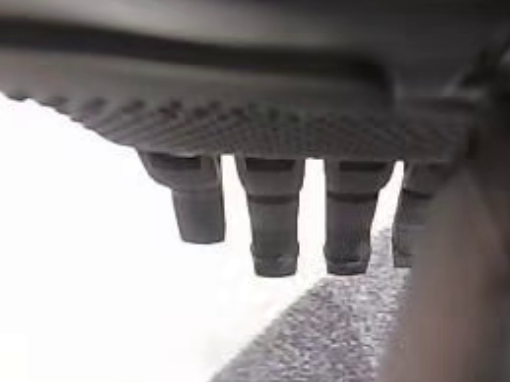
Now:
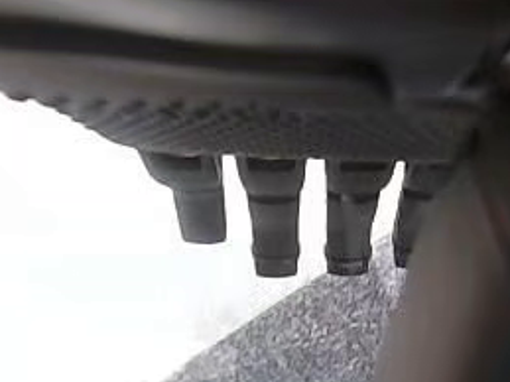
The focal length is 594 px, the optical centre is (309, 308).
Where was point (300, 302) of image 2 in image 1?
[278, 333]
